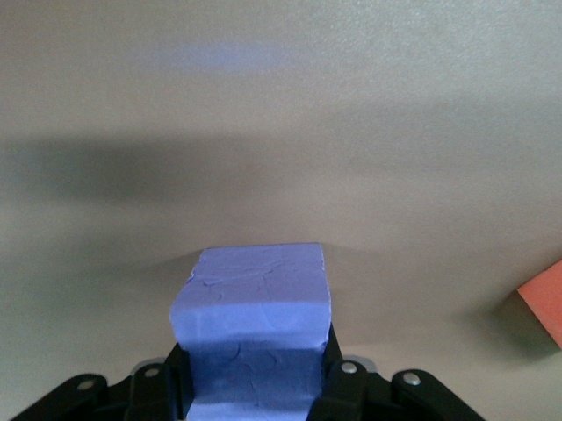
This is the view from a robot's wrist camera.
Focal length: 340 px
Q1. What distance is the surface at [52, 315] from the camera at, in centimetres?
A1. Around 18.6cm.

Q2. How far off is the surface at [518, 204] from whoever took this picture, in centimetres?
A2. That's 16.3cm.

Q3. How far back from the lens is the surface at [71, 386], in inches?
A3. 4.1in.

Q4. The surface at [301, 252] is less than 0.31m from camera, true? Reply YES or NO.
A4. YES.

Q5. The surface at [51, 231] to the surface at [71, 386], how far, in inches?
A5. Approximately 3.6in.

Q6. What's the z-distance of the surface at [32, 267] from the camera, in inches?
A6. It's 6.9in away.

